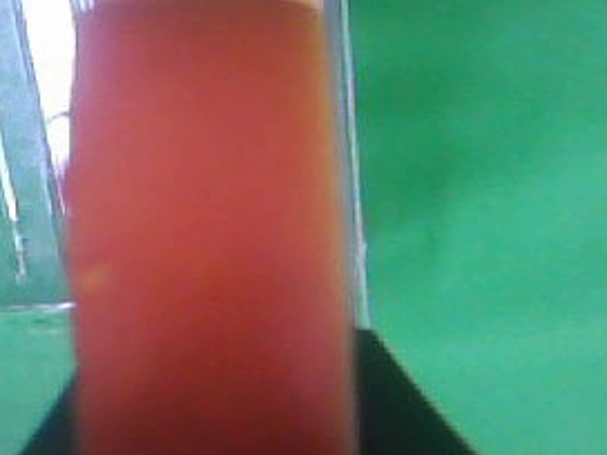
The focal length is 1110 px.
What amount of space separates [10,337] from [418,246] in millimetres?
89

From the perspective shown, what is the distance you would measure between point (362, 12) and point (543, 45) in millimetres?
33

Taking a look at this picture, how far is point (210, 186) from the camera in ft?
0.255

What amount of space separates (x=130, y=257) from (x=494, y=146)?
0.147m

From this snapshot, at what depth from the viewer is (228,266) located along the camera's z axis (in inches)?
3.05

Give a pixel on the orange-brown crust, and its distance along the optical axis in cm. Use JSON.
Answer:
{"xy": [215, 371], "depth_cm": 7.8}

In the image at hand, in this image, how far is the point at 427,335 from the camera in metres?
0.236

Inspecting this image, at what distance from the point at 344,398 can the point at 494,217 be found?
0.477 feet

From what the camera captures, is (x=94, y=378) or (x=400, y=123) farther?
(x=400, y=123)

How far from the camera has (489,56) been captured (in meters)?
0.208

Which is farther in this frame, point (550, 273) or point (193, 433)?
point (550, 273)

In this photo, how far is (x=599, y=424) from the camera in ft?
0.805

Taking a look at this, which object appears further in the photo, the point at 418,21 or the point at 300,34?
the point at 418,21

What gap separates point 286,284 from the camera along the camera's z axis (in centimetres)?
7.8

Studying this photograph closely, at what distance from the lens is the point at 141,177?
3.07 inches

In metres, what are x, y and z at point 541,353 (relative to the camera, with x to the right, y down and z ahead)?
(0.048, 0.025, 0.238)

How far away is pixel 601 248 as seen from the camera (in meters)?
0.226

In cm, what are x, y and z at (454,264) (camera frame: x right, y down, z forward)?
(3.0, 0.7, 22.8)
